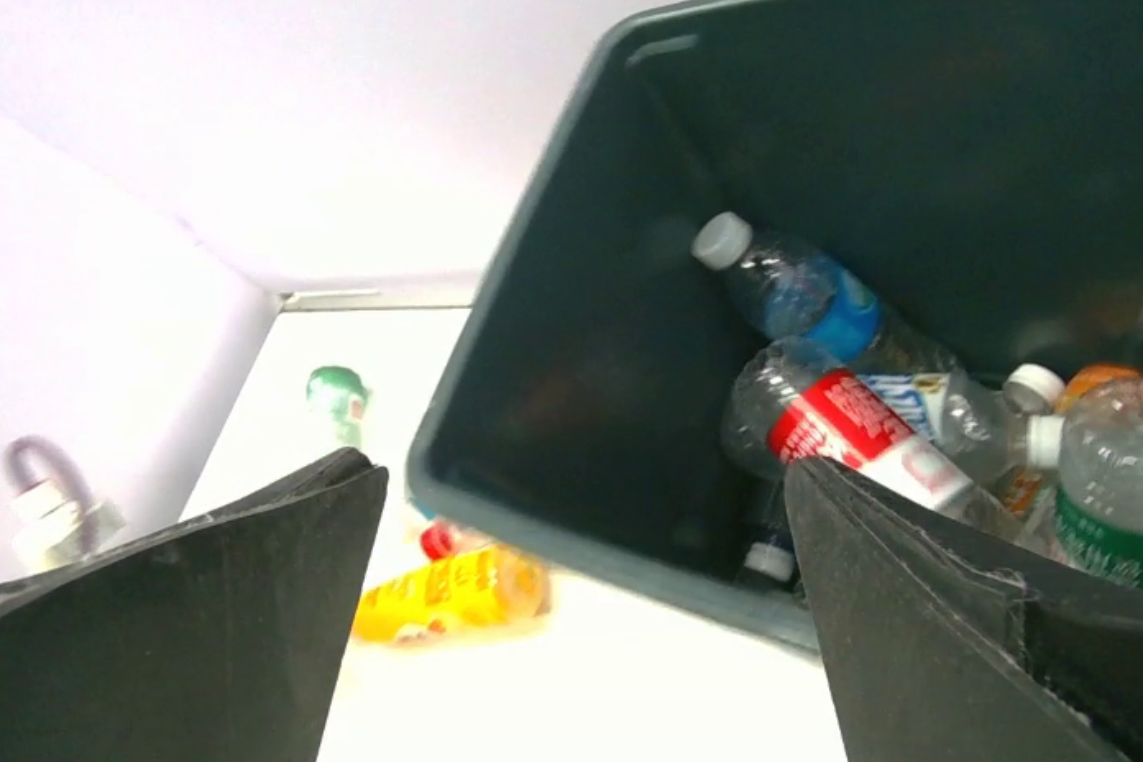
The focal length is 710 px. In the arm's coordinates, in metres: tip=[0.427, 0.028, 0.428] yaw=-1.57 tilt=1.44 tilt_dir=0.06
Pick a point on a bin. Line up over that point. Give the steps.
Bin: pixel (889, 112)
Spot straight below the gripper: (862, 691)
Gap right in the picture ≈ 0.093 m
Gap up in the picture ≈ 0.227 m
Picture right, in the arm's axes = (cos(yaw), sin(yaw)) = (cos(-1.57), sin(-1.57)) = (0.001, -1.000)
Picture up, in the arm's axes = (-sin(yaw), cos(yaw)) = (1.000, 0.001)
Move = gap right · picture right + gap up · picture up = 0.093 · (0.001, -1.000) + 0.227 · (1.000, 0.001) = (0.227, -0.093) m
Target = tip + move = (0.427, 0.028) + (0.227, -0.093) = (0.654, -0.065) m
Distance to move = √(0.227² + (-0.093)²) = 0.245 m
Lined up before the move (within 0.02 m)? 0.245 ≥ 0.02, so no
